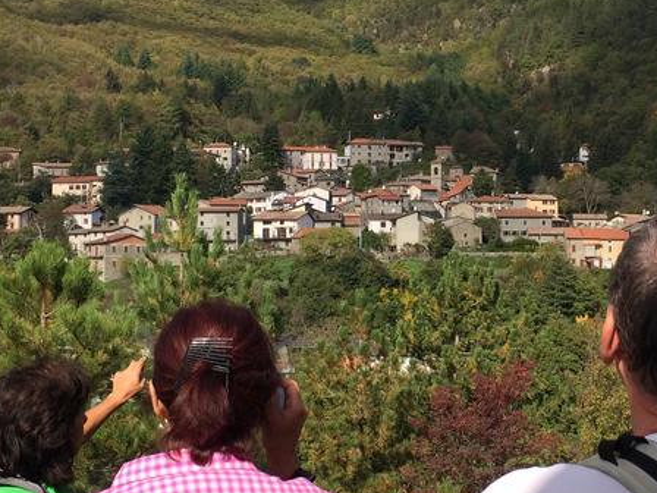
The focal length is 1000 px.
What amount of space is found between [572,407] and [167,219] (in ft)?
37.0

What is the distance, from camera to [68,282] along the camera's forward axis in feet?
27.5

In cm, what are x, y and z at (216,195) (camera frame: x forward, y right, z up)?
(7983, -852, 396)

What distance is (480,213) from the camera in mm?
70291

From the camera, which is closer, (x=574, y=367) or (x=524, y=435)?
(x=524, y=435)

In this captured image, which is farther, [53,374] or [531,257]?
[531,257]

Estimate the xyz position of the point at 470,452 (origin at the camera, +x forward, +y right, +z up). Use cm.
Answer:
(1282, 183, -264)

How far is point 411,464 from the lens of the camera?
43.4ft

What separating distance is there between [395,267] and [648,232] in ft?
155

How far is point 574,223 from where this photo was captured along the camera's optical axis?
218ft

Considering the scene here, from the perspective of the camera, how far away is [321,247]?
186 feet

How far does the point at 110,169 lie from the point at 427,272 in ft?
128

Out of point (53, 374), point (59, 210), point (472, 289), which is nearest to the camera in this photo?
point (53, 374)

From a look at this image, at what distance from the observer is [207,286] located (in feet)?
28.0

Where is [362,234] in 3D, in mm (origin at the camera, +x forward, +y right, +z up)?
(65180, 2318, 817)

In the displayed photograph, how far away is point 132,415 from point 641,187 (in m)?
65.8

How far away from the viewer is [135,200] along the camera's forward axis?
76.8 m

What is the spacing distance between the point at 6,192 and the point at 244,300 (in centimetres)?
6896

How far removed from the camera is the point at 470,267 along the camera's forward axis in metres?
17.8

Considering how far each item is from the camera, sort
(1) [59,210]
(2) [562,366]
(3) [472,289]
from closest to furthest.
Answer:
(3) [472,289]
(2) [562,366]
(1) [59,210]

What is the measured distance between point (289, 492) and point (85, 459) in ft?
26.5

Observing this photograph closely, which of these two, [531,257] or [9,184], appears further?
[9,184]

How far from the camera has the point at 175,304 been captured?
28.1 feet
